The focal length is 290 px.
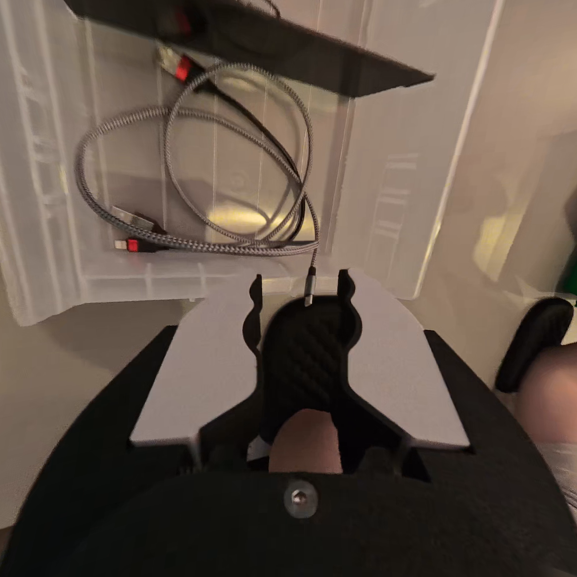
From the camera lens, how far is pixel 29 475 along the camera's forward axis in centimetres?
25.3

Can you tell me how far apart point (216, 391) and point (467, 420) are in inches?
2.32

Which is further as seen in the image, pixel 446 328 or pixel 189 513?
pixel 446 328

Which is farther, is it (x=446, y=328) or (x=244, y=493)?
(x=446, y=328)

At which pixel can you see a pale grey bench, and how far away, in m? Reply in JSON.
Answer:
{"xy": [49, 379], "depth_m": 0.231}

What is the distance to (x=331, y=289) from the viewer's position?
23.5 cm

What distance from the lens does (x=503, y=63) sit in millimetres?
274

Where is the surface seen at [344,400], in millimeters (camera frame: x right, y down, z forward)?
(14, 27, 70)

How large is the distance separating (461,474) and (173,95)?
23.8cm

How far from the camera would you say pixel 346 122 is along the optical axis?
24.1 centimetres

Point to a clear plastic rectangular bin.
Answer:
(389,156)

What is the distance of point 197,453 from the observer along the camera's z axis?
0.063 metres

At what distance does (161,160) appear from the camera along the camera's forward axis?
0.205 meters

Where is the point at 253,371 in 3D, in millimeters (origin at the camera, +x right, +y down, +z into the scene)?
(-9, 22, 78)

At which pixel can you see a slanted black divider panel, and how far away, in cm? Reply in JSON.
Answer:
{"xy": [295, 53], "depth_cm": 17.1}

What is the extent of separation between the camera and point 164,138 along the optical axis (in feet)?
0.658

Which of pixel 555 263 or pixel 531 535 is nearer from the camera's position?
pixel 531 535

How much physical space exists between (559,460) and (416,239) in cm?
48.3

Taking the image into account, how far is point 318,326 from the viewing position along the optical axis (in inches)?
11.34

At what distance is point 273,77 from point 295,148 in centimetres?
4.8
